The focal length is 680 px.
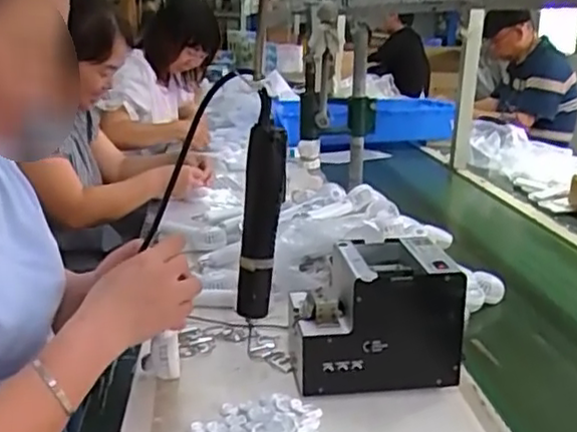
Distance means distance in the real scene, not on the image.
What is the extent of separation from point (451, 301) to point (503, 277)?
1.308 ft

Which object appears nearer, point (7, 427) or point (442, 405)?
point (7, 427)

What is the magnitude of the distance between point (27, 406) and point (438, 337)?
422mm

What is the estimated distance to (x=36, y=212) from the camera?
0.836 meters

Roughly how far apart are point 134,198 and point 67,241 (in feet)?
0.550

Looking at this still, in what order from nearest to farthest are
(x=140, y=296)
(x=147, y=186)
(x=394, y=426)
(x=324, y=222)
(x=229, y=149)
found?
1. (x=140, y=296)
2. (x=394, y=426)
3. (x=324, y=222)
4. (x=147, y=186)
5. (x=229, y=149)

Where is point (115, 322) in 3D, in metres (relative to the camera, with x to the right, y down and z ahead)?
(-0.166, 0.103, 0.656)

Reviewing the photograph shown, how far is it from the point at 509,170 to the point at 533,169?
0.172 meters

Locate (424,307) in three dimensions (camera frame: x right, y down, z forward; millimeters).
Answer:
(147, 98, 736)

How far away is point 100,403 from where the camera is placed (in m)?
0.738

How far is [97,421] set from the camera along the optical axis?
70.7 cm

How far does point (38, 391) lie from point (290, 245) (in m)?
0.496

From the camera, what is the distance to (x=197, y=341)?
2.901 ft

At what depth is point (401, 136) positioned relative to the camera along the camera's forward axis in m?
2.256

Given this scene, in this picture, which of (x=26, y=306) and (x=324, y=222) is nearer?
(x=26, y=306)

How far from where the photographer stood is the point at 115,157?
177.1 centimetres

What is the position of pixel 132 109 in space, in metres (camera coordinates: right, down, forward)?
(-0.452, -0.309, 1.981)

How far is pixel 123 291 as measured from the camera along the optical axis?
0.657 metres

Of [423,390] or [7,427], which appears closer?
[7,427]

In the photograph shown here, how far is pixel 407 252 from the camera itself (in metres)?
0.824

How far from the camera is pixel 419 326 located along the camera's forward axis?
74.2 centimetres

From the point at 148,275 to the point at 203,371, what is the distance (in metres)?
0.205

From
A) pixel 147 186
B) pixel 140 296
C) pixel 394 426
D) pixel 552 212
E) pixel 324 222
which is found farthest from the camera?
pixel 552 212
